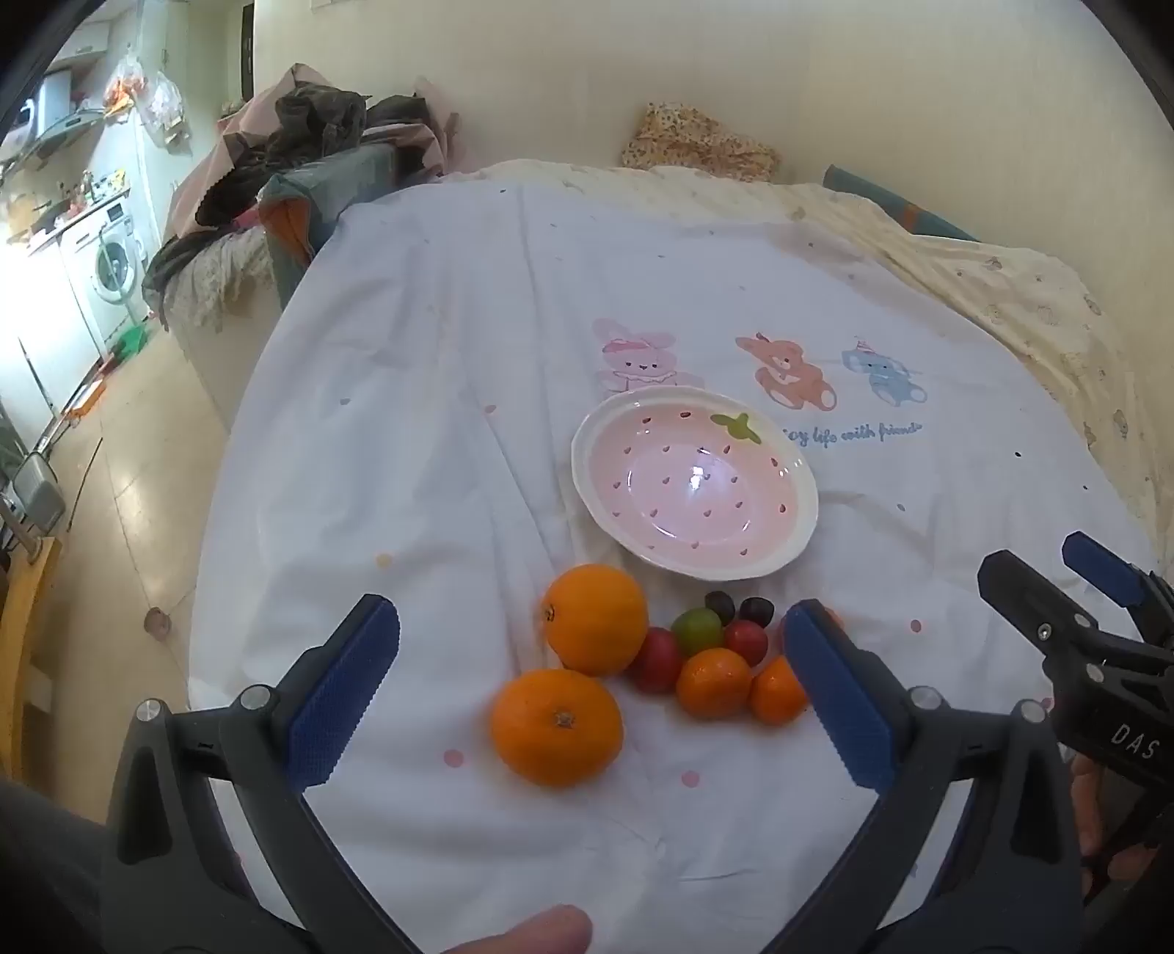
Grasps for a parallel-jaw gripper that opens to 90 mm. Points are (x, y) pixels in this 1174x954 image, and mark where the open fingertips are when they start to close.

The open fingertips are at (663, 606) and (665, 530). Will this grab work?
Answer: Yes

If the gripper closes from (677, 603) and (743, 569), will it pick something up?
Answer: No

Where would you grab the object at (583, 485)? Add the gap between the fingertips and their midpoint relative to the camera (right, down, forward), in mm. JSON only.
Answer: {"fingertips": [[561, 489], [619, 477]], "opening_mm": 46, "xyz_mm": [1, 9, 341]}

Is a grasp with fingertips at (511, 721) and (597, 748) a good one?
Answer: No

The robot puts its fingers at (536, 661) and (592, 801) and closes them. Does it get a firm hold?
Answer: Yes

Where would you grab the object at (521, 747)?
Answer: [[481, 691], [629, 771]]

